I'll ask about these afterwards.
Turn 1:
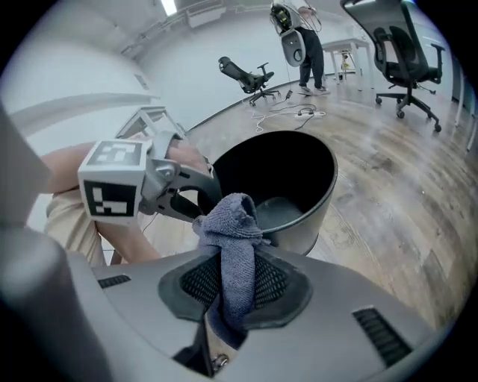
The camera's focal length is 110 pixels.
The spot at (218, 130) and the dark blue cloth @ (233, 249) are 70.4 inches apart.
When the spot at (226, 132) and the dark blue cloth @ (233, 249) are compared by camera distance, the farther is the spot at (226, 132).
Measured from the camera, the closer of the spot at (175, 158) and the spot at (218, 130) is the spot at (175, 158).
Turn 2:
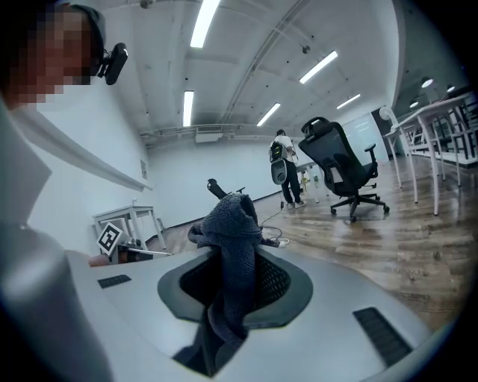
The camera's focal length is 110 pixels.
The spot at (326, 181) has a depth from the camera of 42.0 inches.
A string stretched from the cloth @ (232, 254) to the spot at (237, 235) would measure 0.6 inches.
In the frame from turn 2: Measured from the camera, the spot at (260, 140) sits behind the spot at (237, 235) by 194.5 inches.
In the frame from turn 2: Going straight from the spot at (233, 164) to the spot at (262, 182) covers 57.9 inches.
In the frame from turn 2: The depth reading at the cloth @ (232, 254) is 3.2 inches.
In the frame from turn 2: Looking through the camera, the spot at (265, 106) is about 144.5 inches away.
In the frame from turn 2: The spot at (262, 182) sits 188.4 inches from the camera.
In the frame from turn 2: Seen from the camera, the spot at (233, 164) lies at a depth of 173.4 inches.
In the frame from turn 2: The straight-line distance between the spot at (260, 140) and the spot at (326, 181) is 178.2 inches.
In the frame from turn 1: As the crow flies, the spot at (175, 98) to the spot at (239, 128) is 118.4 inches.
